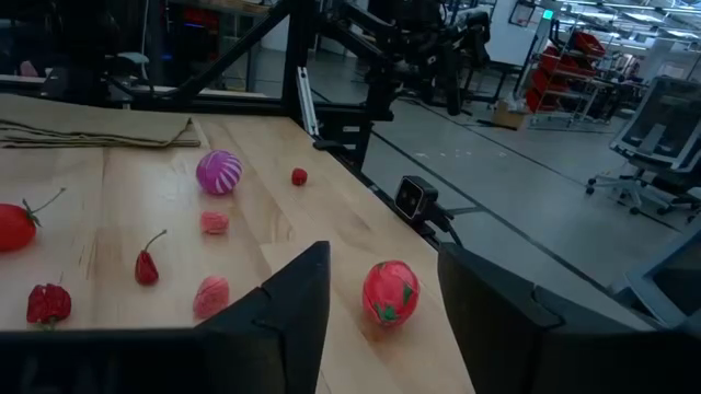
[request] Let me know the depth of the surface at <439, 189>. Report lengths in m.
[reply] In camera coordinates, the surface at <439, 189> has a depth of 2.969 m.
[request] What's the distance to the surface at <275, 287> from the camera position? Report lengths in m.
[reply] In camera coordinates, the surface at <275, 287> has a depth of 0.074 m.
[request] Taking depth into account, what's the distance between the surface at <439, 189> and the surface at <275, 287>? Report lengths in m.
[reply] distance from the surface at <439, 189> to the surface at <275, 287> is roughly 2.991 m
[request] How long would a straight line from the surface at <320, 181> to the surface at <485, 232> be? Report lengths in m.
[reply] The vector from the surface at <320, 181> to the surface at <485, 232> has a length of 2.177 m.
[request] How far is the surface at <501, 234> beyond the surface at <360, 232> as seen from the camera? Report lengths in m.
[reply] The surface at <501, 234> is farther from the camera than the surface at <360, 232> by 2.063 m.
